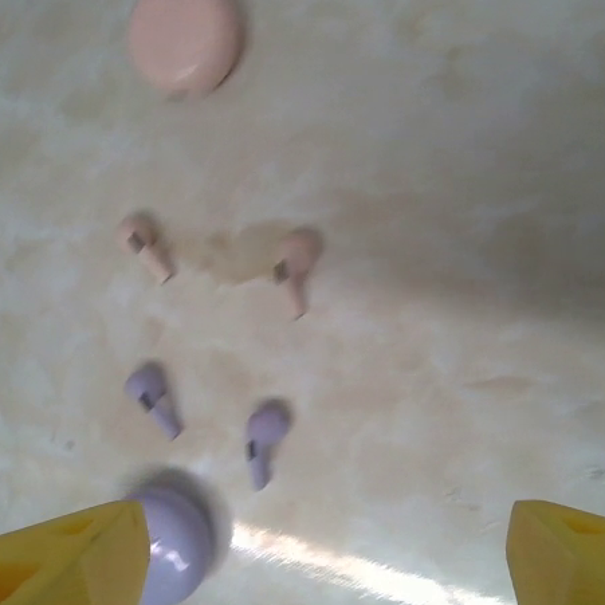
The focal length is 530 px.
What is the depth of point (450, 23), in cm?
20.4
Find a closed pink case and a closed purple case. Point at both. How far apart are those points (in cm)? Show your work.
Closed pink case: pixel (185, 42), depth ~ 21.4 cm
Closed purple case: pixel (172, 543), depth ~ 21.4 cm
Offset in the image plane ~ 20.5 cm
Depth offset = 21.4 - 21.4 = 0.0 cm
Total distance = sqrt(offset in the image plane**2 + depth offset**2) = sqrt(20.5**2 + 0.0**2) = 20.5 cm
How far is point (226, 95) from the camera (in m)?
0.229
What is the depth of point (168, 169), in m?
0.236
